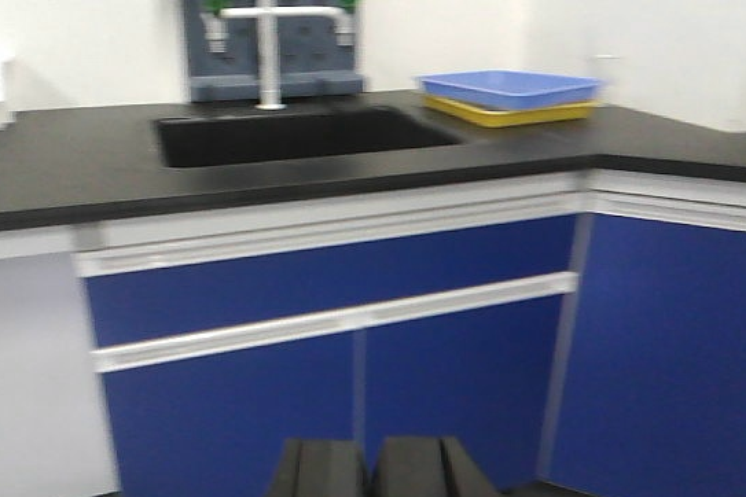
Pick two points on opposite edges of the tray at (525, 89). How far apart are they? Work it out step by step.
Real size ≈ 33.8 cm
Edges: (423, 89), (596, 89)
Apparent size = 596 - 423 = 173 px
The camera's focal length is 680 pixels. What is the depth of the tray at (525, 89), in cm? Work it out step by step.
Depth = focal length × real size / apparent size = 680 × 33.8 / 173 = 132.9 cm
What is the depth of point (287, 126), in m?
1.407
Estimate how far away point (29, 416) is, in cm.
133.2
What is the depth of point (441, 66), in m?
1.703
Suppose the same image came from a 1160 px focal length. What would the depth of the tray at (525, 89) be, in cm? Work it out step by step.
Depth = focal length × real size / apparent size = 1160 × 33.8 / 173 = 226.6 cm
